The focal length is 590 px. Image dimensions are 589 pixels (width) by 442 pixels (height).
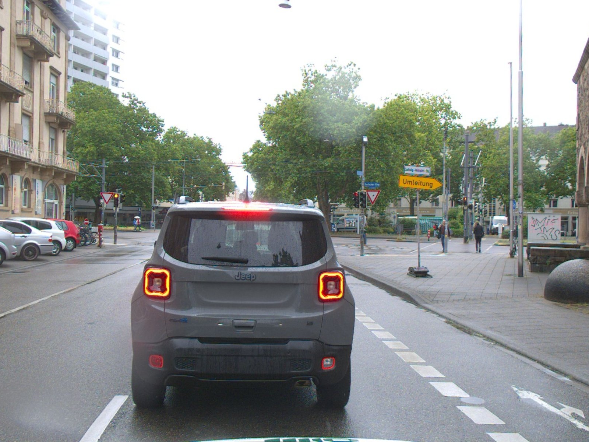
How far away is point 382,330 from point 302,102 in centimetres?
6514

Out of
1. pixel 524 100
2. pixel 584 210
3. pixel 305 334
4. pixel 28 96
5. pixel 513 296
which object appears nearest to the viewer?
pixel 305 334

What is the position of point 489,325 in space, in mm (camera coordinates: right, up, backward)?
(2996, -1538, -9234)

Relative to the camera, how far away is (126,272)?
1814 centimetres

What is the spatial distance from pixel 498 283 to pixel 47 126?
35610 mm

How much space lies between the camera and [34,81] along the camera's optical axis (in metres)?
38.4

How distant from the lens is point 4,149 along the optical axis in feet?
111

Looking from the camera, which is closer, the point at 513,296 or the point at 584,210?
the point at 513,296

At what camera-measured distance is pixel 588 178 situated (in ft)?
64.5

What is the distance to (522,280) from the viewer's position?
14.8 m

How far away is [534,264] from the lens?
17100mm

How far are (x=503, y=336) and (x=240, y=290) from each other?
5.35 m

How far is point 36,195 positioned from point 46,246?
18.5m

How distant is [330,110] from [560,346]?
6517cm

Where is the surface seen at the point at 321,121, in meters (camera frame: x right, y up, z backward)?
(3.34, 11.51, -72.43)

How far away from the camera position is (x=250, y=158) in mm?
74735

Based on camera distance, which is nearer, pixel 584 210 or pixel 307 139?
pixel 584 210

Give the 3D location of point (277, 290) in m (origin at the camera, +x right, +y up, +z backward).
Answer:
(-0.13, -0.48, -4.36)

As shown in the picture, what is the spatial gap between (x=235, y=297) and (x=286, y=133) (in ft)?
222

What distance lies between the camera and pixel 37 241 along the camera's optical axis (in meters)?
22.2

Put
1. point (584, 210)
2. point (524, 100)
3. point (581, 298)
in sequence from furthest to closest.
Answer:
point (584, 210), point (524, 100), point (581, 298)

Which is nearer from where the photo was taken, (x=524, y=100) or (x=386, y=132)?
(x=524, y=100)

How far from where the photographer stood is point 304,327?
14.3ft
